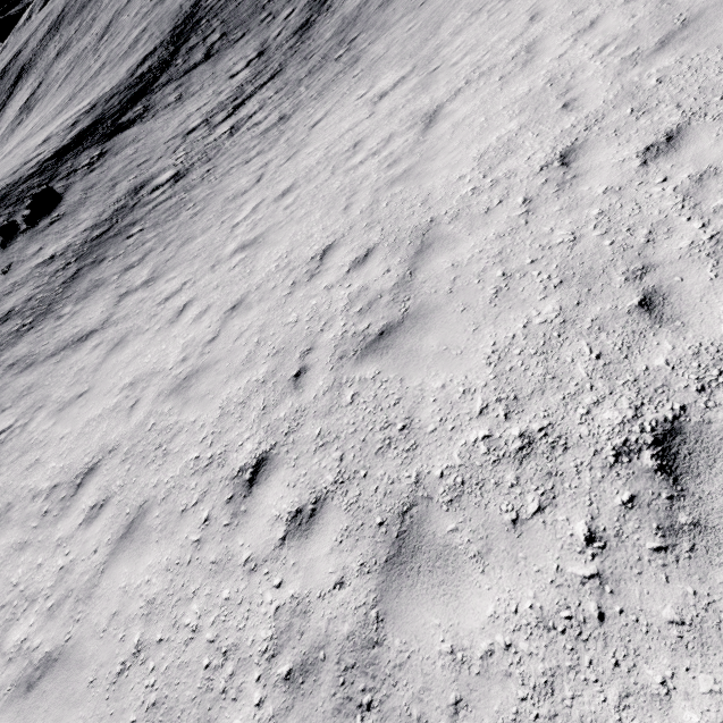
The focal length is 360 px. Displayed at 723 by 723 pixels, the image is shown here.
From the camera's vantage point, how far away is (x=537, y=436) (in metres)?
3.18

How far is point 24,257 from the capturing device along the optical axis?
18.2 m

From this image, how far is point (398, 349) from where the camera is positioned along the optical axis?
15.2 feet

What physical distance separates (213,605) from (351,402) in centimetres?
258

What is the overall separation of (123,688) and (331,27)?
895 inches

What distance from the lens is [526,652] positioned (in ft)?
8.02

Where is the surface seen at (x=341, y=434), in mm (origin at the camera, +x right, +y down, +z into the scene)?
(-241, 861, 4298)

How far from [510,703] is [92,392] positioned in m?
9.46

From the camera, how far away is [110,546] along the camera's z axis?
5091 millimetres

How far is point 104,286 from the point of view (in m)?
12.5

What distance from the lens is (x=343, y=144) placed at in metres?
9.78

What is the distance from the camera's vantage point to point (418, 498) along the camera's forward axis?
3.43m

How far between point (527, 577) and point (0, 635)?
23.4ft

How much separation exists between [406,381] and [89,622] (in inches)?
192

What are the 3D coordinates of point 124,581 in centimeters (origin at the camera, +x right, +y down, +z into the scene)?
(-299, 277, 458)

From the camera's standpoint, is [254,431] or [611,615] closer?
[611,615]

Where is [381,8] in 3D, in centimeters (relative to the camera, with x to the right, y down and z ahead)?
(83, -1420, 1460)

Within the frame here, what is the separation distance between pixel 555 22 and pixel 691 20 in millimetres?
2986

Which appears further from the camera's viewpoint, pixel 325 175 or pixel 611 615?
pixel 325 175

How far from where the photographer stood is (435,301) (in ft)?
15.8

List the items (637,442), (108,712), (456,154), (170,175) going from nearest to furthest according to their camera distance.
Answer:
(637,442) → (108,712) → (456,154) → (170,175)

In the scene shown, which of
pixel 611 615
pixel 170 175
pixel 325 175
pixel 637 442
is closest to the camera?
pixel 611 615

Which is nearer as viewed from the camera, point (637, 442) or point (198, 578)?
point (637, 442)
